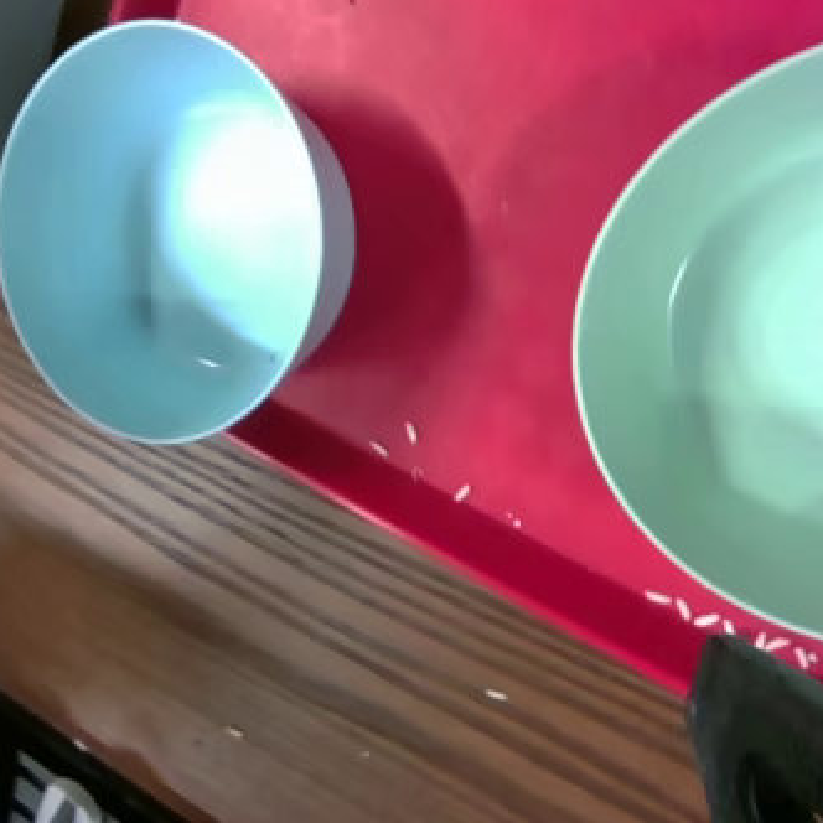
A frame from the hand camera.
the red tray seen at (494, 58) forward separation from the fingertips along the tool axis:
17 cm
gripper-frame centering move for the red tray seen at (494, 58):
5 cm right, then 6 cm up
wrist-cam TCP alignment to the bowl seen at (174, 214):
5 cm left, then 1 cm up
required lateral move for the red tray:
Right
